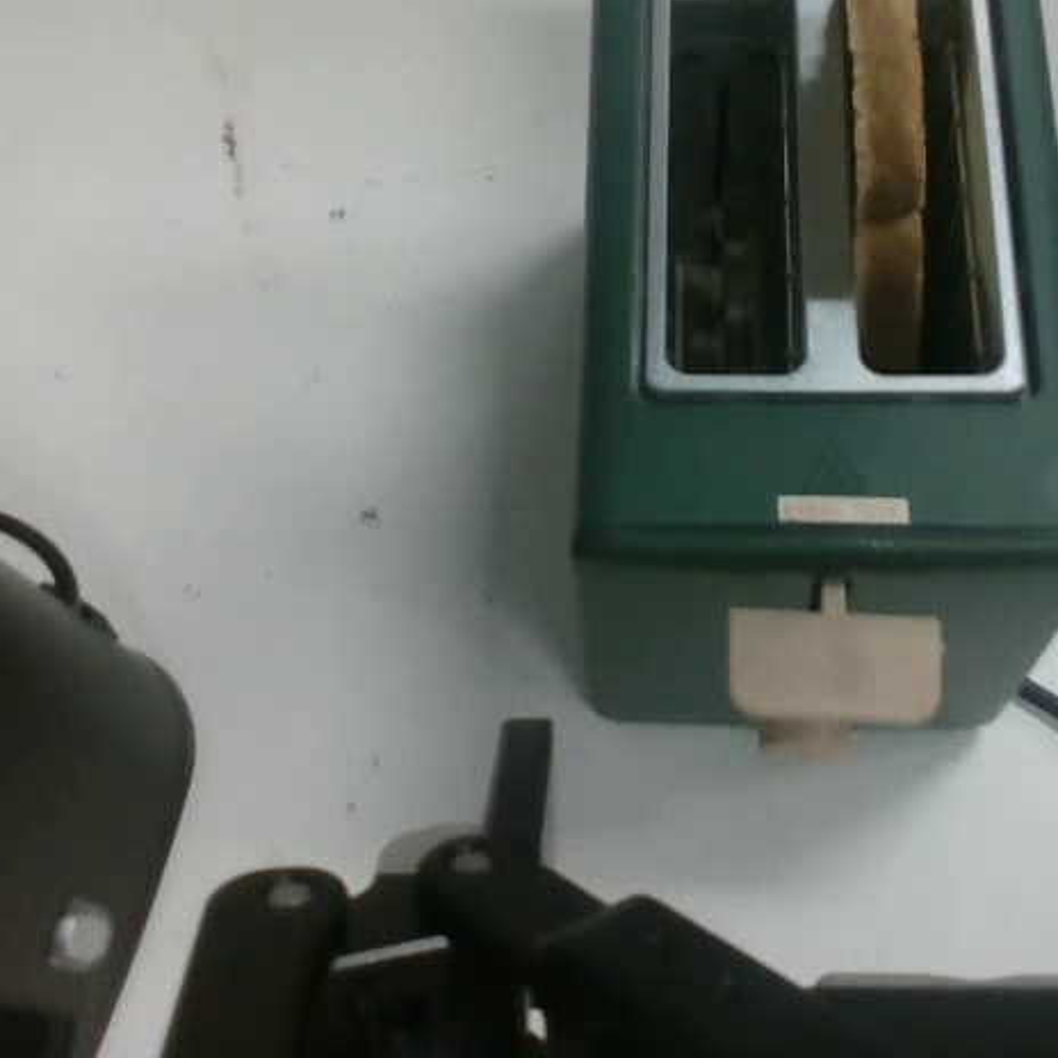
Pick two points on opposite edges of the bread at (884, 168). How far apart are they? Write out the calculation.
True size ≈ 1.6 cm
Opposite edges: (856, 169), (924, 167)
Apparent size = √((924 - 856)² + (169 - 167)²) = 68 px
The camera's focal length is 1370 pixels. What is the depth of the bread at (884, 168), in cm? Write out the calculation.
Depth = focal length · true size / apparent size = 1370 · 1.6 / 68 = 32.2 cm
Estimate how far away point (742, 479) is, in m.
0.331
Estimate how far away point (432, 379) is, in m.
0.533
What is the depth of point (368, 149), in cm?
57.9
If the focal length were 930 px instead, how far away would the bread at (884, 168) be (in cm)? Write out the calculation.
Depth = focal length · true size / apparent size = 930 · 1.6 / 68 = 21.9 cm
